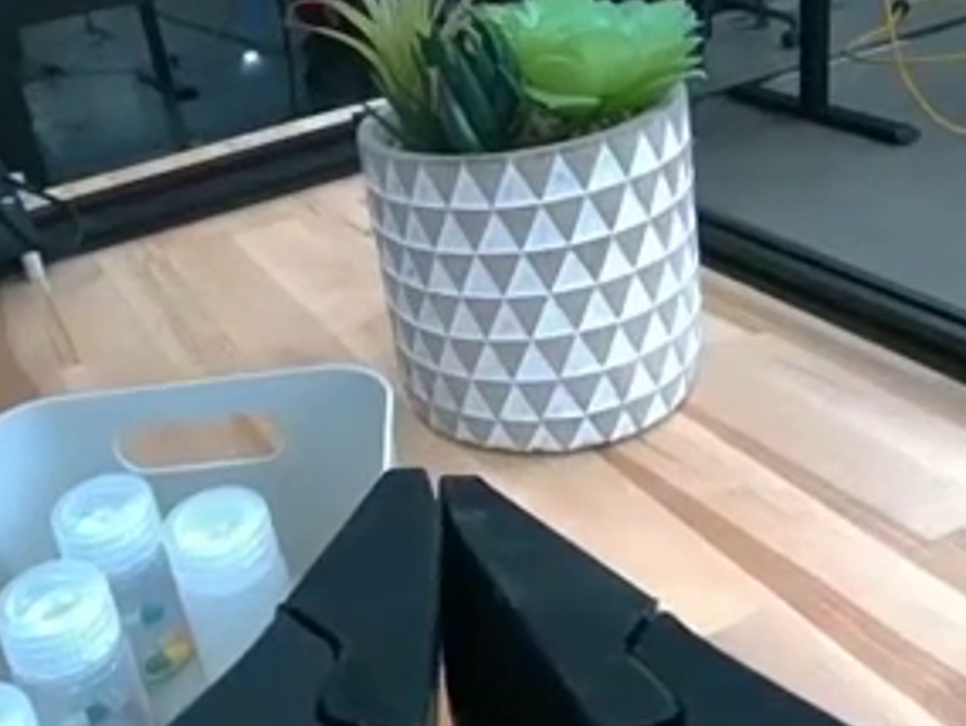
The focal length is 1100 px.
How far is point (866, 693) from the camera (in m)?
0.308
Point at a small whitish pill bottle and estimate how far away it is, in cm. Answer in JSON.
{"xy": [103, 510], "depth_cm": 34.2}
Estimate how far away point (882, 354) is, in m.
0.464
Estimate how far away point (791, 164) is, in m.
3.097
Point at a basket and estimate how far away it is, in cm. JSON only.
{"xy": [49, 442], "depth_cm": 37.0}
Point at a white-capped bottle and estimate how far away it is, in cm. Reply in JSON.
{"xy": [225, 544], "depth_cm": 31.5}
